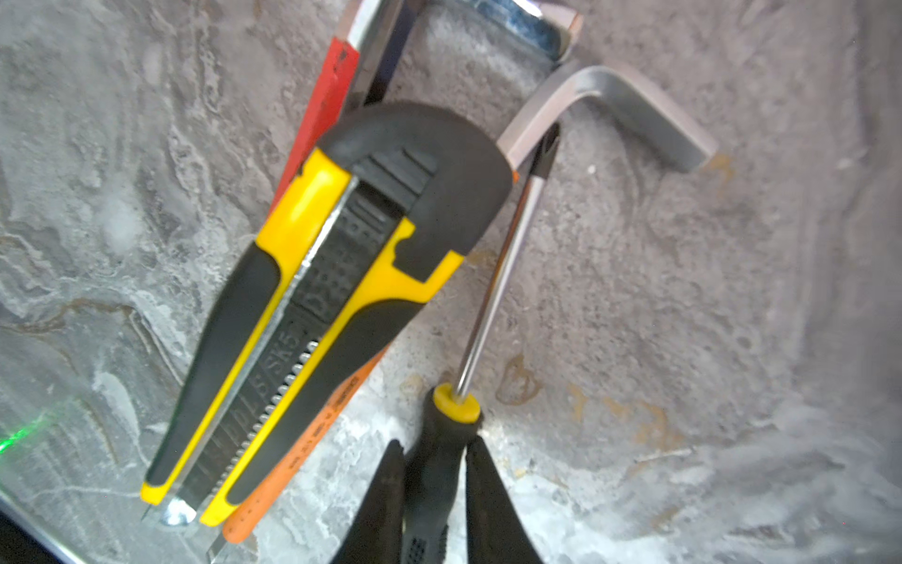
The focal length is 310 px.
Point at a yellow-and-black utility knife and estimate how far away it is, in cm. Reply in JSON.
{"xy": [396, 196], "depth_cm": 6.1}
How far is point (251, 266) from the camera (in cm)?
6.8
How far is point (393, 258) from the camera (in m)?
0.066
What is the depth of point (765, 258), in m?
0.082
